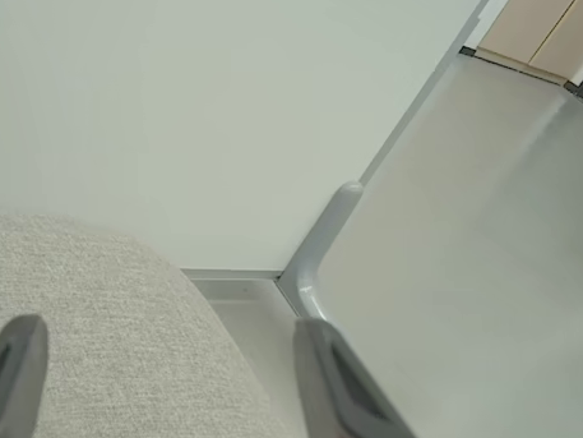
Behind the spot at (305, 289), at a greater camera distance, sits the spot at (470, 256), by sixty-four centimetres.
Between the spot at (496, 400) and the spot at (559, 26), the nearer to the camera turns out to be the spot at (496, 400).
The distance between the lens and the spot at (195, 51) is sixty-one centimetres.
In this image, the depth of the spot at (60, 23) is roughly fifty-two centimetres.
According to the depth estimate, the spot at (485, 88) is three hundred one centimetres from the camera.
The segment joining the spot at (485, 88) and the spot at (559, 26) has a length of seventy-eight centimetres.
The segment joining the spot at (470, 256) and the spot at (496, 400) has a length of forty-seven centimetres.
